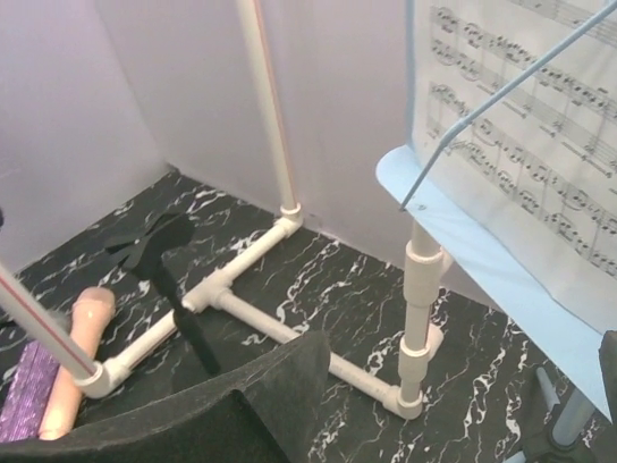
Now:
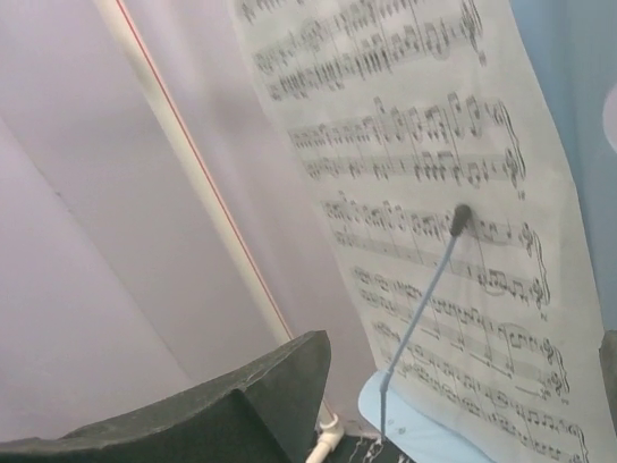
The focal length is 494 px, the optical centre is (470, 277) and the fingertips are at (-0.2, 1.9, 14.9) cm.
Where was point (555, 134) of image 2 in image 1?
out of view
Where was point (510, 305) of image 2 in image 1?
out of view
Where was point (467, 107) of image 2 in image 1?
out of view
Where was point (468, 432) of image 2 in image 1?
[501, 229]
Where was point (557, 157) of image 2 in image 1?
out of view
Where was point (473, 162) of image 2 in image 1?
out of view
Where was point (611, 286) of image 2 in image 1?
out of view
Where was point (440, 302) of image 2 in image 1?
[554, 73]
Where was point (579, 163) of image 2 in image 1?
out of view
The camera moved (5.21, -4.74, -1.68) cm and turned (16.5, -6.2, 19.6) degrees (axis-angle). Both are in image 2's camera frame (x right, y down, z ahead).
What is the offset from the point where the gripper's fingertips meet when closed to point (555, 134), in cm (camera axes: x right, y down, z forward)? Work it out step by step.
Match in image 1: out of view, so can't triangulate
Estimated depth ≈ 13.3 cm
Right of the camera = (x - centre x) * depth / focal length = (555 - 470) * 13.3 / 494 = 2.3 cm
Down from the camera = (y - centre y) * depth / focal length = (134 - 277) * 13.3 / 494 = -3.9 cm
Offset = (right, down, depth) - fingertips = (2.3, -3.9, 13.3) - (-0.2, 1.9, 14.9) = (2.5, -5.8, -1.6) cm
Between the fingers? no
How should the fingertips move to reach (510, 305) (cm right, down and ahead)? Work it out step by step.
Match in image 1: out of view, so can't triangulate
Estimated depth ≈ 19.0 cm
Right of the camera = (x - centre x) * depth / focal length = (510 - 470) * 19.0 / 494 = 1.5 cm
Down from the camera = (y - centre y) * depth / focal length = (305 - 277) * 19.0 / 494 = 1.1 cm
Offset = (right, down, depth) - fingertips = (1.5, 1.1, 19.0) - (-0.2, 1.9, 14.9) = (1.7, -0.8, 4.1) cm
Between the fingers? no
